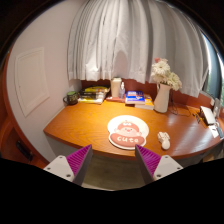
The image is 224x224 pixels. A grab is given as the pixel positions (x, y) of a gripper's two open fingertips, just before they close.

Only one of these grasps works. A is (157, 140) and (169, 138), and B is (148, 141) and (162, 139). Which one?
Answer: A

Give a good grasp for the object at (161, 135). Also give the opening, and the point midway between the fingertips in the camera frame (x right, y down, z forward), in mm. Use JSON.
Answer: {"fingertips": [[158, 142], [170, 140]], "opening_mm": 77, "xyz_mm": [266, 152, 367]}

